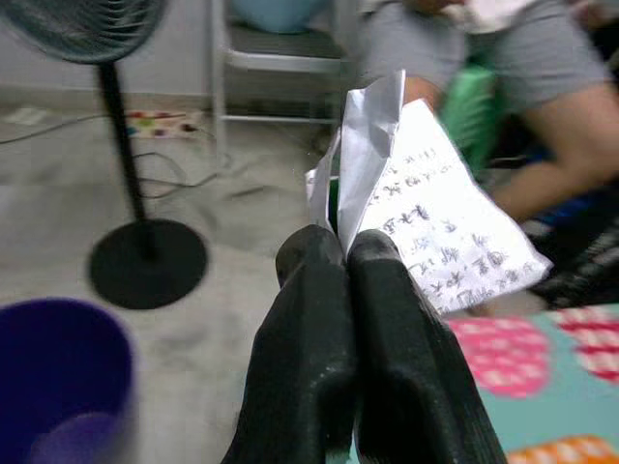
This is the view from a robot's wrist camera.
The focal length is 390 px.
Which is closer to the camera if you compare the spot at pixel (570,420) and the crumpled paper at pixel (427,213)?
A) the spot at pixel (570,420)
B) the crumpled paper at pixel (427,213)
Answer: B
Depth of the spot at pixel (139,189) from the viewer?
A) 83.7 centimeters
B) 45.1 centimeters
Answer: A
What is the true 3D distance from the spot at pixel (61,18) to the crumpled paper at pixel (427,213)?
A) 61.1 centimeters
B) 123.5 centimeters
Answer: A
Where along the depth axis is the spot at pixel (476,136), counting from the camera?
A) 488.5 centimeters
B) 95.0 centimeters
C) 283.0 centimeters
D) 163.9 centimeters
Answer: B
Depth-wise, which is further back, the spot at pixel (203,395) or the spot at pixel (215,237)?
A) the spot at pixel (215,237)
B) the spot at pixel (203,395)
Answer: A
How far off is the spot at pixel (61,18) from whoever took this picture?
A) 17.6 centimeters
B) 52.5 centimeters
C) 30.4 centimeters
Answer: B
